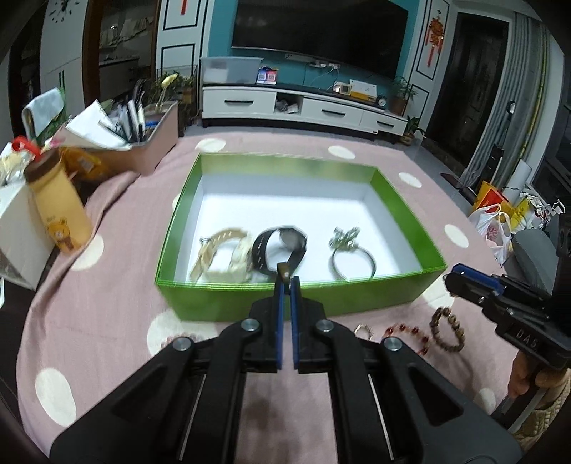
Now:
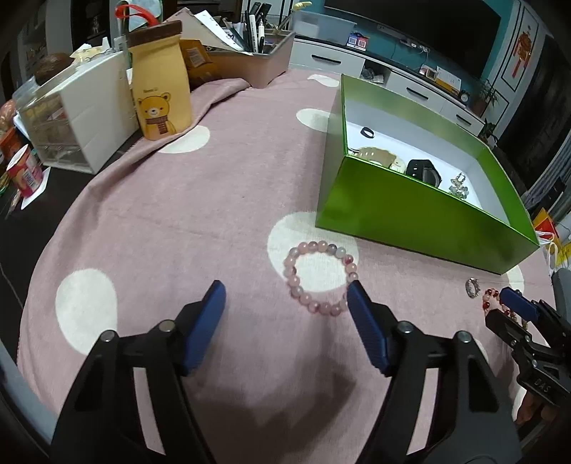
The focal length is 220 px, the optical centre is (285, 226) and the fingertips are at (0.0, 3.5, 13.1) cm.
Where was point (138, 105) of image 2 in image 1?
[47, 230]
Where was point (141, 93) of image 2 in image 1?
[46, 221]
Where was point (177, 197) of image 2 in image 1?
[88, 308]
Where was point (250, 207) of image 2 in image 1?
[133, 311]
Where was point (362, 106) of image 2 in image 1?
[225, 177]
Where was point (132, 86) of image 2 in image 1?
[40, 214]
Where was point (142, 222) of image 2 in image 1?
[71, 330]
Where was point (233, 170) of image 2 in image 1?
[120, 279]
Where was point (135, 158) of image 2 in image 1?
[55, 278]
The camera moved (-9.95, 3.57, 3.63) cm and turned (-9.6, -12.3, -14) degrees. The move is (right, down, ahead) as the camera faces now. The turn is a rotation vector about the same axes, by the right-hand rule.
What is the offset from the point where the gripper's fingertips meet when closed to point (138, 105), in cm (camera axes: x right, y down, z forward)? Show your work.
In image 1: (47, 230)
Lens distortion: too large to triangulate
Depth ≈ 17.5 cm
Right of the camera ≈ -16.3 cm
Down from the camera ≈ -13.4 cm
From the fingertips = (right, down, depth) − fingertips = (-16.3, -13.4, 17.5) − (0.0, 3.5, 13.1) = (-16.3, -16.9, 4.4) cm
Between the fingers? no
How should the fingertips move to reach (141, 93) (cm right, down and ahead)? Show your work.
In image 1: (46, 221)
Lens distortion: too large to triangulate
Depth ≈ 16.2 cm
Right of the camera ≈ -15.2 cm
Down from the camera ≈ -14.0 cm
From the fingertips = (right, down, depth) − fingertips = (-15.2, -14.0, 16.2) − (0.0, 3.5, 13.1) = (-15.2, -17.5, 3.1) cm
Between the fingers? no
